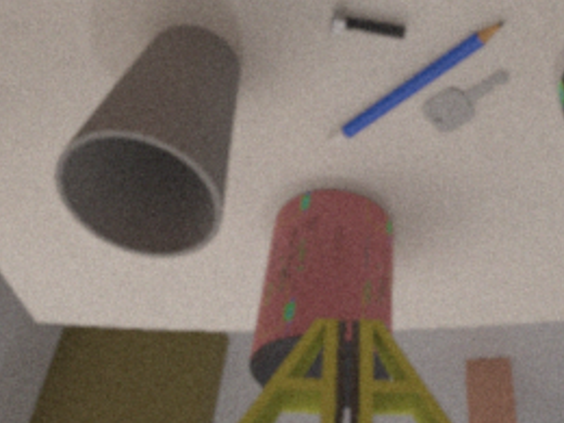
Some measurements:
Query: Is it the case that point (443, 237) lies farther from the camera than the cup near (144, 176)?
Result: Yes.
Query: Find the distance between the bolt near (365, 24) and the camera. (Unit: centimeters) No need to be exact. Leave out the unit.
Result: 30
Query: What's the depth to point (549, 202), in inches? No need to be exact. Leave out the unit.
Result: 15
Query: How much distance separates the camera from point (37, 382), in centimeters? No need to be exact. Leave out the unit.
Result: 146
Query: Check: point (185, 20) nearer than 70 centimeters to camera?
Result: Yes.
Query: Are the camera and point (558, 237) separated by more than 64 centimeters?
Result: No.
